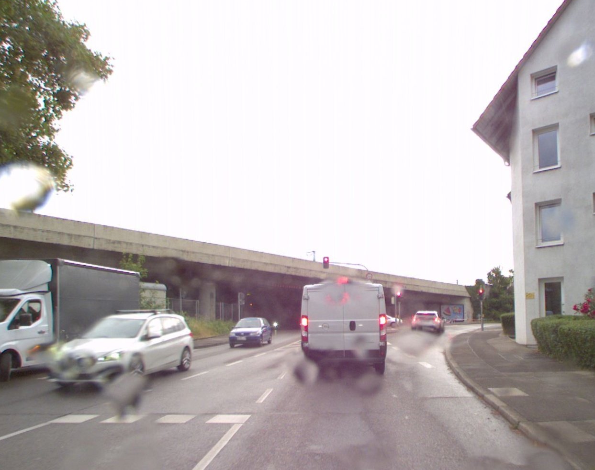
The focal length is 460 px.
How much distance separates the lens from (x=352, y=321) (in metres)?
10.6

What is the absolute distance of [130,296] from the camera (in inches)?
695

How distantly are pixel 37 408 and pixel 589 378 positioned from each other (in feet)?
32.1

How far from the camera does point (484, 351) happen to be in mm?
14519

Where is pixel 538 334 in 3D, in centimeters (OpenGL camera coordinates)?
(736, -297, -1344)

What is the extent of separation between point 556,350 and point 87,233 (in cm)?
3024

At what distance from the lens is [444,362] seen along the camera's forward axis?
13187 mm

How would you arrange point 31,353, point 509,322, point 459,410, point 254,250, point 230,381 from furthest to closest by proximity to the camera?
point 254,250 → point 509,322 → point 31,353 → point 230,381 → point 459,410

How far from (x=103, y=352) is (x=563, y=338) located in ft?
34.9

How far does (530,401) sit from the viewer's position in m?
6.37

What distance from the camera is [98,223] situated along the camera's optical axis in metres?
33.6

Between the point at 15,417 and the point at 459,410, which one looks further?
the point at 15,417

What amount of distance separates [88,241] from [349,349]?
89.9 feet

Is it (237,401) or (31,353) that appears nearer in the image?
(237,401)

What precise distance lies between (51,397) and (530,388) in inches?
346

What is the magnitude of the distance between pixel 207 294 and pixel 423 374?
34.4 meters

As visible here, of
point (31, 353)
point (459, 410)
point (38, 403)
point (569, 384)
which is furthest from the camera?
point (31, 353)

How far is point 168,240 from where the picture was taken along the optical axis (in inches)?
1470

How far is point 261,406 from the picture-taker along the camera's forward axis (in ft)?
23.1

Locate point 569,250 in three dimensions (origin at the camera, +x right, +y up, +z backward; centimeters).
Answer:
(946, -55, -1567)

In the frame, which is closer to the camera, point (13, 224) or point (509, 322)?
point (509, 322)

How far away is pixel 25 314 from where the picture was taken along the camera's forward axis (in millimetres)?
12269

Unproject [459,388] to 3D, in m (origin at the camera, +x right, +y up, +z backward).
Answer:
(3.13, -2.91, -8.41)
